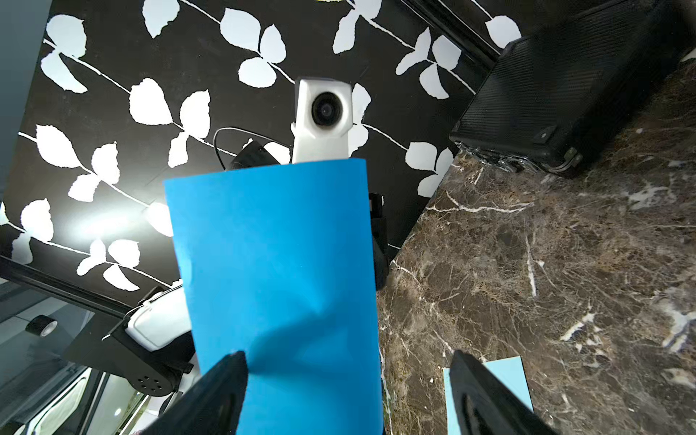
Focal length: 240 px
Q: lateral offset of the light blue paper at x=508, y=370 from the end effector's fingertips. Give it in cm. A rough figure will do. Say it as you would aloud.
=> Right by twenty centimetres.
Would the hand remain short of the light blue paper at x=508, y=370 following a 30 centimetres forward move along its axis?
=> No.
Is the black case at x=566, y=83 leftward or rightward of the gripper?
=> Right.
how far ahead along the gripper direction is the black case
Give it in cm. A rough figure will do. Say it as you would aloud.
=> Thirty-one centimetres.
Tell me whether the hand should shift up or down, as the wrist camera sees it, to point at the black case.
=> Up.
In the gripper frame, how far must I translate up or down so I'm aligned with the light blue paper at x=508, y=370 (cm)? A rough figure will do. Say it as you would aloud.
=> Down by nineteen centimetres.
